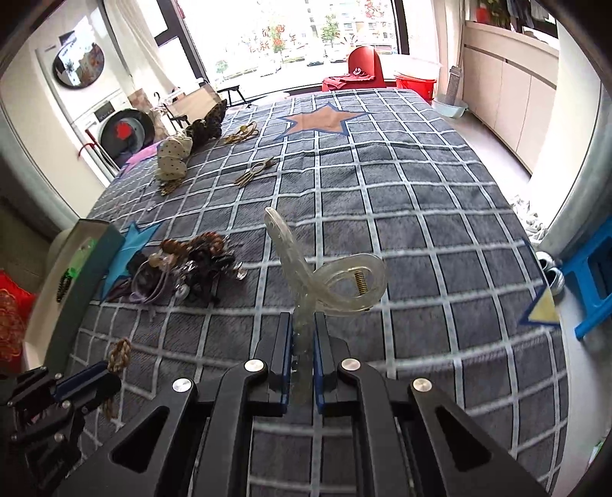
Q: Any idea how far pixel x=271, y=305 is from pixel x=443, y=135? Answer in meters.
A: Somewhere around 0.302 m.
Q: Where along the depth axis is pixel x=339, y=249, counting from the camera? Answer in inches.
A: It's 6.9 in away.
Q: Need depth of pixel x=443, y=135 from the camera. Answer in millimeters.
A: Looks like 240 mm.
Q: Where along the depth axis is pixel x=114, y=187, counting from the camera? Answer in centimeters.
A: It's roughly 42.2 cm from the lens.
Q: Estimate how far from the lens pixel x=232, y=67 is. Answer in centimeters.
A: About 150.7 cm from the camera.
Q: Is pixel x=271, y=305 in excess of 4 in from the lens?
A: Yep.
